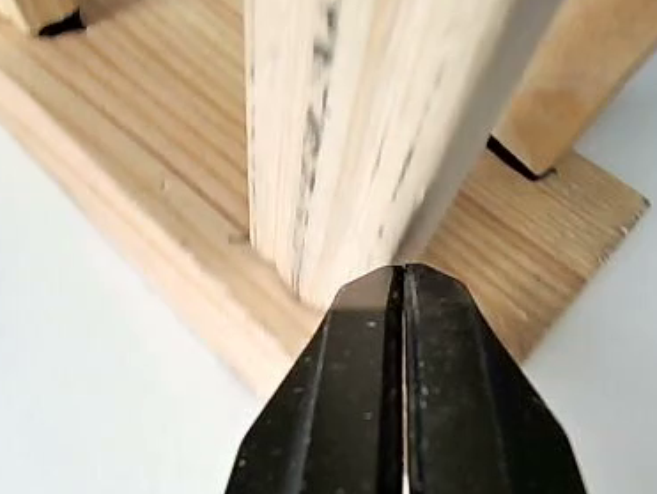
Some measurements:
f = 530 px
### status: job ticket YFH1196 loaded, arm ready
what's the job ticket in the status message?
it's YFH1196

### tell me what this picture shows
a black two-fingered gripper is right up close to some light wooden pieces on a white surface.

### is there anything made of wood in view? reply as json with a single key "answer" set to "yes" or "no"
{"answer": "yes"}

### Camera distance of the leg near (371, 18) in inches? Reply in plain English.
Estimated at 2.9 in.

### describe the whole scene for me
a pair of dark gripper fingers, closed together, points up from the bottom of the view toward a pale upright piece of wood with dark streaks on it. the upright stands against a flat wooden board with visible grain, and more wooden pieces show near the top corners. everything sits over a plain white background.

